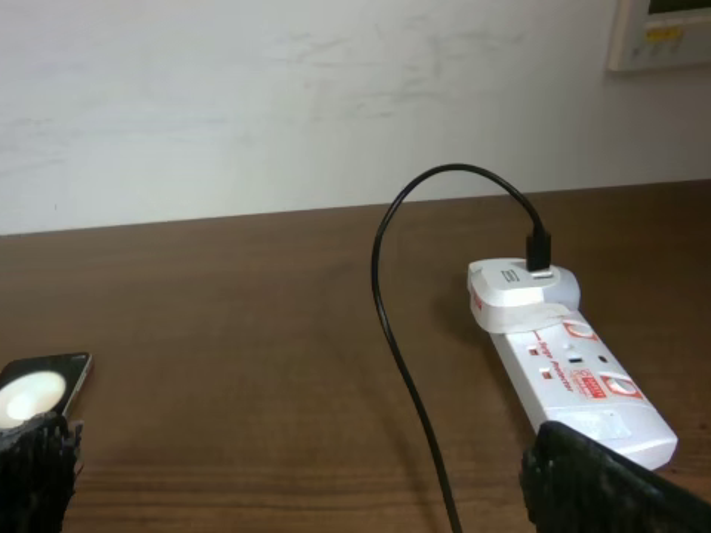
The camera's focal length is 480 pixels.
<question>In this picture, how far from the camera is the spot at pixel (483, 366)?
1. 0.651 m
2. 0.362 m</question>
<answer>2.</answer>
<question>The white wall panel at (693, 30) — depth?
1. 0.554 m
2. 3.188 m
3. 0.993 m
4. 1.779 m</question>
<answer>1.</answer>
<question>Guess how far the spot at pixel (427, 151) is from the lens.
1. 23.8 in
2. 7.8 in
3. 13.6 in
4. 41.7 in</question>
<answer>1.</answer>
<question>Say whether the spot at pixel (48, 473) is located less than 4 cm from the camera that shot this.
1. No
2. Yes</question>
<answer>1.</answer>
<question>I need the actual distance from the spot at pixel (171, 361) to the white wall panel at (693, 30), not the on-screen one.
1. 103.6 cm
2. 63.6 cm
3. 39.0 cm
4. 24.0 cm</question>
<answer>2.</answer>
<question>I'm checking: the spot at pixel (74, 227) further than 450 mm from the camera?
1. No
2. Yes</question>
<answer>2.</answer>
